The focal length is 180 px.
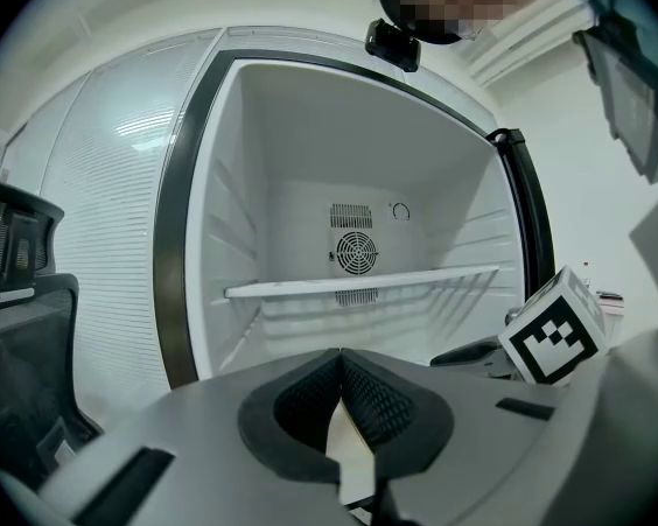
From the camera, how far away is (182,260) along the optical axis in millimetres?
79

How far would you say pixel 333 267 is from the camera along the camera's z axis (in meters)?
0.32

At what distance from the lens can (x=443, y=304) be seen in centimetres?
32.1

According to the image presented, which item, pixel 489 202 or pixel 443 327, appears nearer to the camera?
pixel 489 202

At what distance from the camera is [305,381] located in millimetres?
73

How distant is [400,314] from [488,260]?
0.636 feet

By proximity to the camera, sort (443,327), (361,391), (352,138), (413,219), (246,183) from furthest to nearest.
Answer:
(413,219), (443,327), (352,138), (246,183), (361,391)

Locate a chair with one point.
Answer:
[8, 311]

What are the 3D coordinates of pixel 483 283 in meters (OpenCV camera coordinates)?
(0.261, 0.037, 0.238)

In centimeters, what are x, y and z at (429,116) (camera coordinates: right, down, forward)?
(12.0, -17.9, 15.7)

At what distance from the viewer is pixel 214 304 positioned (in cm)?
9.6

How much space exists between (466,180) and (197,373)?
0.42 metres

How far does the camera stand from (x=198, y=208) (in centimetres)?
8.4

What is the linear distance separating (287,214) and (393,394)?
0.30 meters

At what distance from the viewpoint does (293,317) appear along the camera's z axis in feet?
0.95

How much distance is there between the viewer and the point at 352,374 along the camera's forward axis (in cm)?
8.9

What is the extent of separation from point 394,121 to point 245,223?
21.3cm

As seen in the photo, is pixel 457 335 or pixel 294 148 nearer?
pixel 294 148
